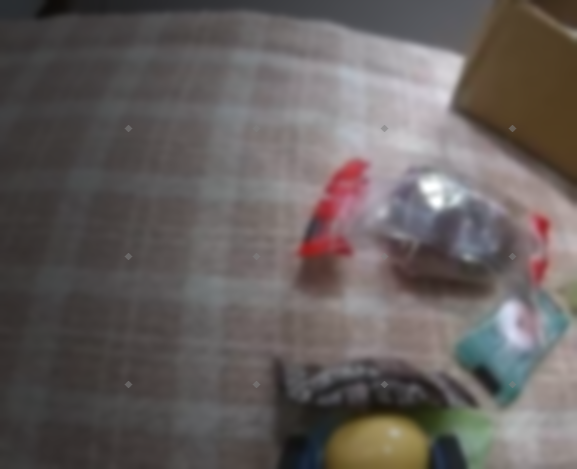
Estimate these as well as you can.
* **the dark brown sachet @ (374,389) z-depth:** 10.8 cm
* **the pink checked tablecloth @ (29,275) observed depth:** 13.5 cm
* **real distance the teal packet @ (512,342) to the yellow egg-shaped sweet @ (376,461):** 6.7 cm
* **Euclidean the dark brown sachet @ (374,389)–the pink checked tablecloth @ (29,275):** 10.8 cm
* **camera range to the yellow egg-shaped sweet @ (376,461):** 10.0 cm
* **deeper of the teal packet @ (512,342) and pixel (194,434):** The teal packet @ (512,342)
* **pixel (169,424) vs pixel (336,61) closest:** Pixel (169,424)
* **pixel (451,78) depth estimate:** 22.9 cm
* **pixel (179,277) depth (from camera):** 14.1 cm
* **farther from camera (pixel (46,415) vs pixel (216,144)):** Pixel (216,144)
